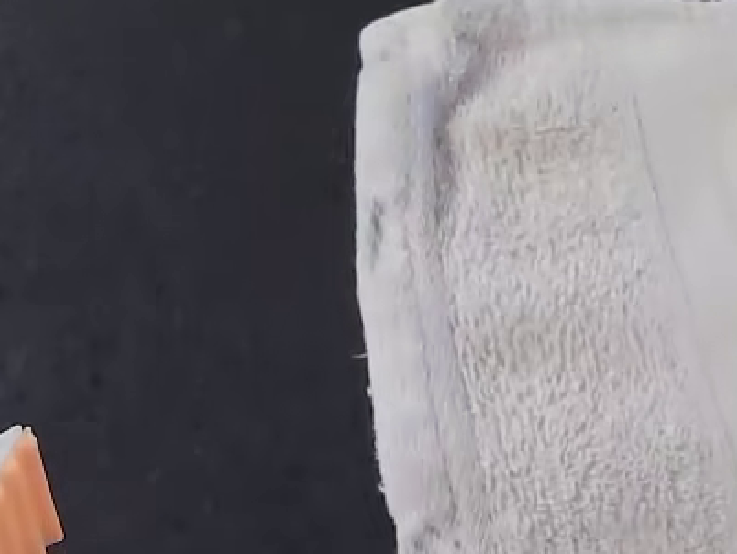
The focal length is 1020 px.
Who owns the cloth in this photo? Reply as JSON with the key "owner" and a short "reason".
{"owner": null, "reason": "The photo can't show who owns the cloth."}
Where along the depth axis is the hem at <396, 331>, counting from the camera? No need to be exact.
21 centimeters
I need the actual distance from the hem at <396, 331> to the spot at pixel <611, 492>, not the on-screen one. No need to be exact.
6 centimeters
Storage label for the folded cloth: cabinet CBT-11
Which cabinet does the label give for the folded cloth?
The label says it goes in cabinet CBT-11.
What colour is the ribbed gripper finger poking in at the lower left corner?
Orange
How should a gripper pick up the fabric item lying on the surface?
Pinch it gently but firmly by a corner or edge and lift slowly so that it doesn't slip or snag.
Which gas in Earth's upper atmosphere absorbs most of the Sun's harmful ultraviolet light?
Ozone absorbs most of the Sun's harmful ultraviolet light.
